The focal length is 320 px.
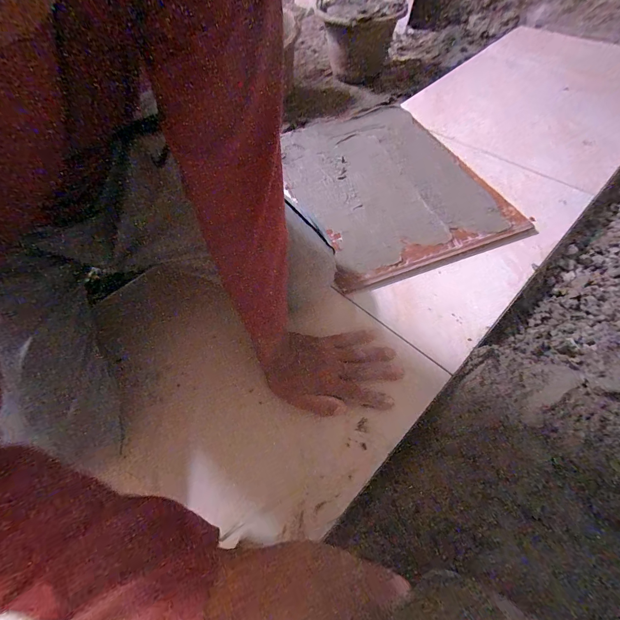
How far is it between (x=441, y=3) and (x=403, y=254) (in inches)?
51.28

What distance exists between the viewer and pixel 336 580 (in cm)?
33.3

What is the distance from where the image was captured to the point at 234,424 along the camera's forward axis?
430 mm

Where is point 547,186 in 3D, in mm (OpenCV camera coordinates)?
(478, -248, 645)

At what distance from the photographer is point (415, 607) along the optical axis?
31.3cm

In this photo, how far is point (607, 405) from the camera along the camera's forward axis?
413 millimetres

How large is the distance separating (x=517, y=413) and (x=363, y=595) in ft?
0.914

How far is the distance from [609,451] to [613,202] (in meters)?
0.587

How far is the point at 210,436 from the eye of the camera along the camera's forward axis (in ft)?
1.382

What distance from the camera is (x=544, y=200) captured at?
0.623m

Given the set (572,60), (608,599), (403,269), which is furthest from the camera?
(572,60)

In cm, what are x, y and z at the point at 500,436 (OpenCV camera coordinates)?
(23.7, 15.7, 40.1)

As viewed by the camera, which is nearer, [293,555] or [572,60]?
[293,555]

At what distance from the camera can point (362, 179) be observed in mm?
671

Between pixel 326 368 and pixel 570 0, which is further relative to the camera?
pixel 570 0

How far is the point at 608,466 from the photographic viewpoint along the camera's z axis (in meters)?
0.375

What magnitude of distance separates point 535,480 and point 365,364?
23.1cm

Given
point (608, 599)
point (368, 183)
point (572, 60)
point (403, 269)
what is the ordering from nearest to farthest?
1. point (608, 599)
2. point (403, 269)
3. point (368, 183)
4. point (572, 60)

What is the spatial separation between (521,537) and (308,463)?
0.239 m

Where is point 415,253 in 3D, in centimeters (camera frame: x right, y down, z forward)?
(18.1, -9.8, 55.0)

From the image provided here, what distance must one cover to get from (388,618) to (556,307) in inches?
19.82

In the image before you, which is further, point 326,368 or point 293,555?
point 326,368

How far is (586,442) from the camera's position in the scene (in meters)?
0.387
